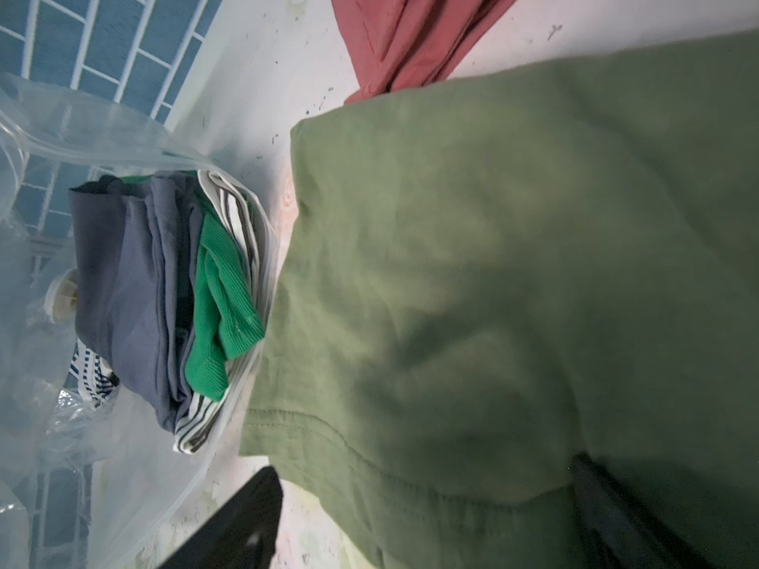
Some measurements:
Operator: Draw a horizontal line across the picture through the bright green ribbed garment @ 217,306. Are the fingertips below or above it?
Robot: below
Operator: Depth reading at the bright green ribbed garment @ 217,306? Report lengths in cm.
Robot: 23.0
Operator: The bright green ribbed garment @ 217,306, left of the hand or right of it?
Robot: left
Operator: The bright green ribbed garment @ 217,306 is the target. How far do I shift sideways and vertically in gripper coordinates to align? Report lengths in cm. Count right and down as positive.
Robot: (-14.9, 2.3)
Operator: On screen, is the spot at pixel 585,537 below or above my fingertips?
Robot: below
